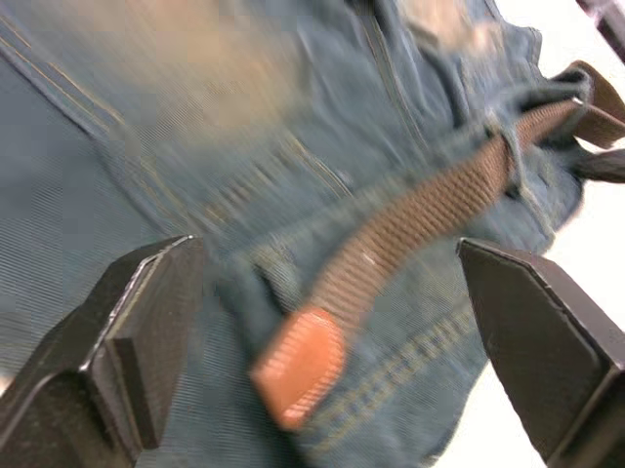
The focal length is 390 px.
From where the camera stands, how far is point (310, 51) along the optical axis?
0.808 feet

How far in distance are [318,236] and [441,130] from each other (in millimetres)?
138

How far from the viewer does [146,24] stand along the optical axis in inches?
7.96

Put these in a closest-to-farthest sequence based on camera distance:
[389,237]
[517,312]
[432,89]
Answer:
[517,312]
[389,237]
[432,89]

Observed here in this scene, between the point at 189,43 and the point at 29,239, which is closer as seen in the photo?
the point at 29,239

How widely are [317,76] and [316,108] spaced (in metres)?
0.026

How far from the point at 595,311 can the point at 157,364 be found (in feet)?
0.254

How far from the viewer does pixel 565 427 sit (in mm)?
65

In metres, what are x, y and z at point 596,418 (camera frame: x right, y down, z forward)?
(0.045, 0.029, 0.061)

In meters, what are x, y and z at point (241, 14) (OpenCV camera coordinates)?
(-0.043, -0.135, 0.235)

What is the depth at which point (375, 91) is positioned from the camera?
0.256 meters

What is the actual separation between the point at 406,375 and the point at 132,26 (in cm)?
21.9

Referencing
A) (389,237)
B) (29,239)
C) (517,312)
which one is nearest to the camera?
(517,312)

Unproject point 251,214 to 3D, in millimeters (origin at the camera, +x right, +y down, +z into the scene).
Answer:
(-28, -9, 181)

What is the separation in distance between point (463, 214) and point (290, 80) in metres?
0.129

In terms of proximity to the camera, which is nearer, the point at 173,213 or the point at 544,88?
the point at 173,213

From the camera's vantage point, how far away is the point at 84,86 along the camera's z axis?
17.1 cm

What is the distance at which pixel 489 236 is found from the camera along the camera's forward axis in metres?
0.234

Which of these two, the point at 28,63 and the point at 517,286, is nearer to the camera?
the point at 517,286

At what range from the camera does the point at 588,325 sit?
6.2 centimetres

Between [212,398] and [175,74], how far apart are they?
0.156 meters

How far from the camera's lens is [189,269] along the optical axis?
0.302 ft

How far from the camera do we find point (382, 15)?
0.959ft
